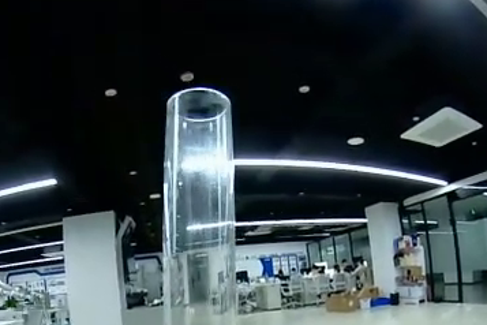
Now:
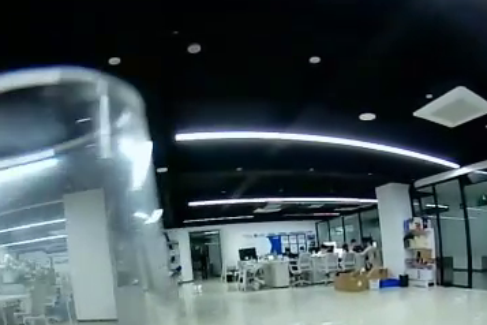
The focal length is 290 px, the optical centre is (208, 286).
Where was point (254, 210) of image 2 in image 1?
[245, 233]
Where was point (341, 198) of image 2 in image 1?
[331, 219]
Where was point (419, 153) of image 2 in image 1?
[407, 173]
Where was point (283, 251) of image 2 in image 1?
[274, 273]
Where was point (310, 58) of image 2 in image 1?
[300, 87]
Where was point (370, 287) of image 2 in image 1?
[361, 306]
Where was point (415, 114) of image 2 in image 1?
[402, 136]
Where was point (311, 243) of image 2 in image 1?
[302, 264]
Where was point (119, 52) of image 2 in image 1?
[116, 82]
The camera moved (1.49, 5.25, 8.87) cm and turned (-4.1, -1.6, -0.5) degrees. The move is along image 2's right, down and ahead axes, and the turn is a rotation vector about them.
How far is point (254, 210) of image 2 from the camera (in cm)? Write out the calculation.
Match in image 1: (245, 233)
Lens distortion: small
Corrected for the turn = (245, 233) rotated by (4.1, 1.6, 0.5) degrees = (254, 211)
Disparity in y = 211 - 210 = 1 px, too small to triangulate
Depth by eye: about 568.6 cm
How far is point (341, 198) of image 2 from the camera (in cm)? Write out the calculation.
Match in image 1: (331, 219)
Lens distortion: too large to triangulate
Depth by eye: about 554.9 cm
